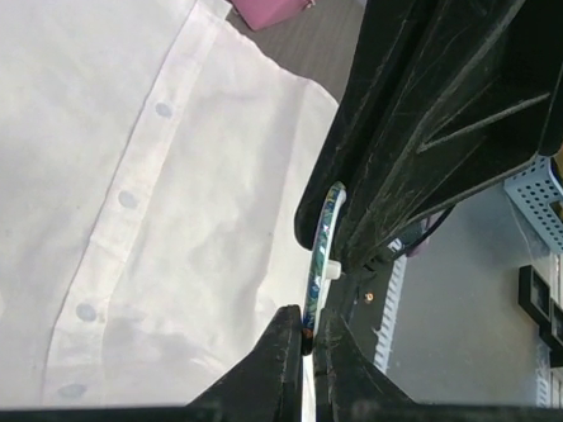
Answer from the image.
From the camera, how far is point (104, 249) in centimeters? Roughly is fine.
Around 38 centimeters

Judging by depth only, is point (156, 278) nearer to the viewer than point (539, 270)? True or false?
True

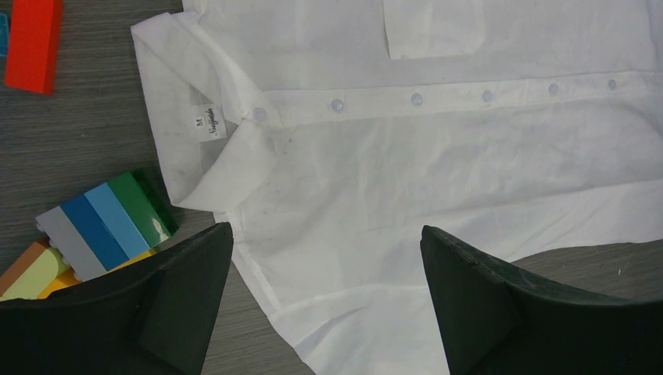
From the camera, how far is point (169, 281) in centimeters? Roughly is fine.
Around 9 centimeters

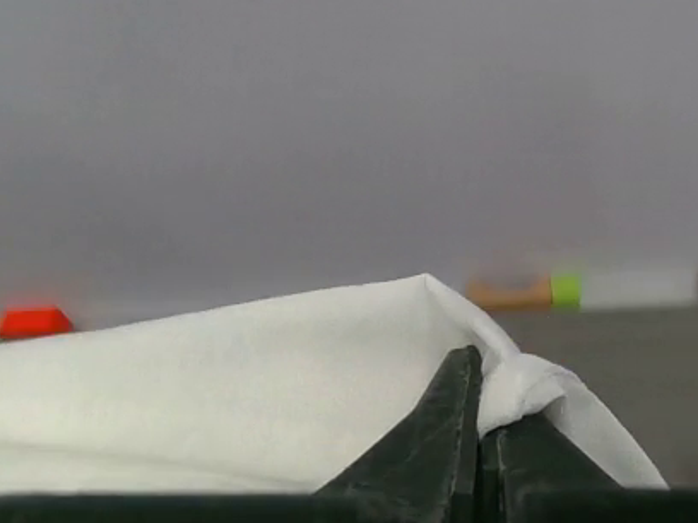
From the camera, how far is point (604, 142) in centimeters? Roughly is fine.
Around 53 centimeters

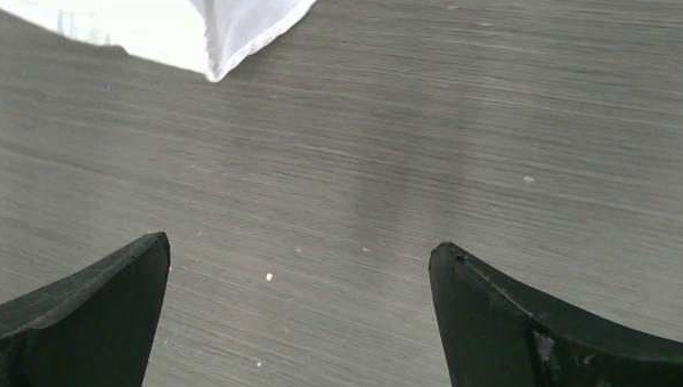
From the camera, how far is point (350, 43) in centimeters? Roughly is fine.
Around 30 centimeters

